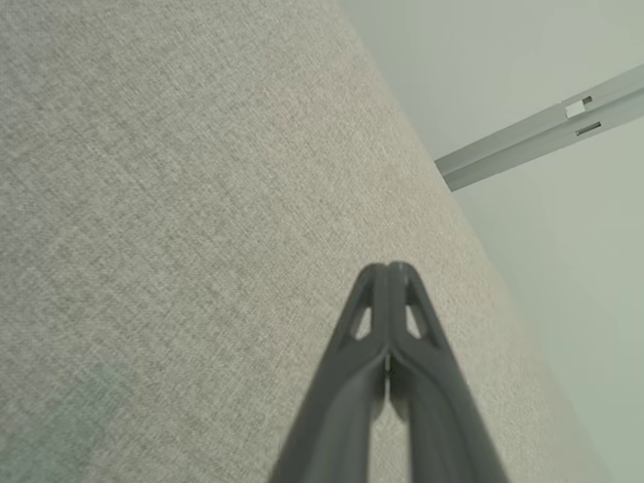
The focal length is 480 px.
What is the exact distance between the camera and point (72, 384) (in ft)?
0.435

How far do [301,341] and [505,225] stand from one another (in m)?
0.669

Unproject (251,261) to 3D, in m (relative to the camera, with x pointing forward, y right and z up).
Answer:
(0.192, -0.027, -0.008)

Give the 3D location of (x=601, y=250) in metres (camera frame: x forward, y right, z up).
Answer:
(0.741, 0.463, -0.013)

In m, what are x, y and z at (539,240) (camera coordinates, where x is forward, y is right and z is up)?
(0.773, 0.369, 0.003)

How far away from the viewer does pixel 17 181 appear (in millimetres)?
137

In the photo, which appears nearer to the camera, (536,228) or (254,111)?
(254,111)

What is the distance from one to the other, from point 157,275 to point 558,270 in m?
0.786

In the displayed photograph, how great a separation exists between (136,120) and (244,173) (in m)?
0.048

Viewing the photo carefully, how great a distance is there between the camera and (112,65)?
17.3cm

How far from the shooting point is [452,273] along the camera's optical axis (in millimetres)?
355

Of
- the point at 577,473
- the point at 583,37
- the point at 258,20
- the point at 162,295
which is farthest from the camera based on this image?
the point at 583,37

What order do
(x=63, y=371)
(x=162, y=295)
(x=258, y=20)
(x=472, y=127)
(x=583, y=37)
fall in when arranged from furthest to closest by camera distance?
(x=472, y=127)
(x=583, y=37)
(x=258, y=20)
(x=162, y=295)
(x=63, y=371)

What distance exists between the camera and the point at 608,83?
1.950 feet

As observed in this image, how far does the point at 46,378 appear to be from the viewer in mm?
129

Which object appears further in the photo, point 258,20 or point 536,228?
point 536,228

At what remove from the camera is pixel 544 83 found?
2.048 ft

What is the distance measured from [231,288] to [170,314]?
2.8cm

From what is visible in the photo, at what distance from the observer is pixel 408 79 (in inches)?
26.93

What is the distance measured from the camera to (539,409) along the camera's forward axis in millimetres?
420

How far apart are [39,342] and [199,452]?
0.190ft

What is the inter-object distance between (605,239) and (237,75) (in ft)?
2.344

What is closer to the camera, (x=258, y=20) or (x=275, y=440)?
(x=275, y=440)
